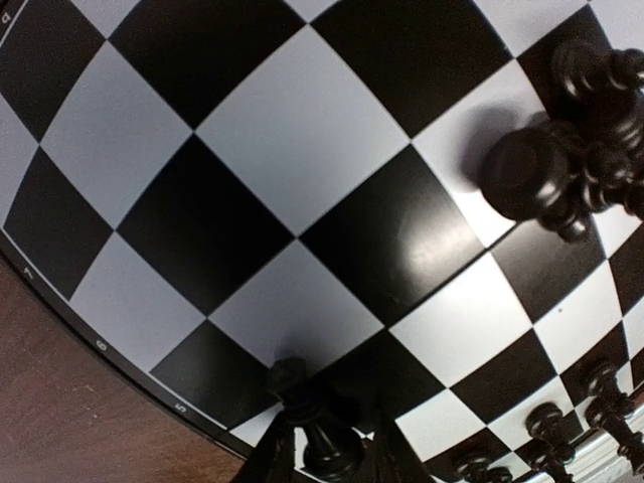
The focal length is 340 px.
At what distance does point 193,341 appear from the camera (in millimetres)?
83

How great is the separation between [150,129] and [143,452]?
151mm

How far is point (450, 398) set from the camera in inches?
3.74

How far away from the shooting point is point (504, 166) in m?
0.060

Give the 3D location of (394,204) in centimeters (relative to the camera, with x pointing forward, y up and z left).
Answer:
(7.1, 1.0, -1.4)

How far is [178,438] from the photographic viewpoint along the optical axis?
123 millimetres

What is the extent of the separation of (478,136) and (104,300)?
0.101 m

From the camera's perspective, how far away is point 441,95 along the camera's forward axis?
0.204 feet

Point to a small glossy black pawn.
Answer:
(327, 443)

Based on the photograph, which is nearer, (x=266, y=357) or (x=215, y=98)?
(x=215, y=98)

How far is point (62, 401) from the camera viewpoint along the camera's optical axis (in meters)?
0.116

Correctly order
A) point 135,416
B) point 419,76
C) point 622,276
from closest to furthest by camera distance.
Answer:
point 419,76 < point 622,276 < point 135,416

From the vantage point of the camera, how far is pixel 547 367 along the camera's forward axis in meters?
0.093

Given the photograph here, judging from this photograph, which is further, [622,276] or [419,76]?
[622,276]

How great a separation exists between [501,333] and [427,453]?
0.187ft

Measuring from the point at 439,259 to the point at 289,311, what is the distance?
3.7cm

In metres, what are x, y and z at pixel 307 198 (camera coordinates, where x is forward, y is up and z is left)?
(0.070, 0.011, 0.005)

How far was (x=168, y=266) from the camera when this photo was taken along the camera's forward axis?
2.93 inches
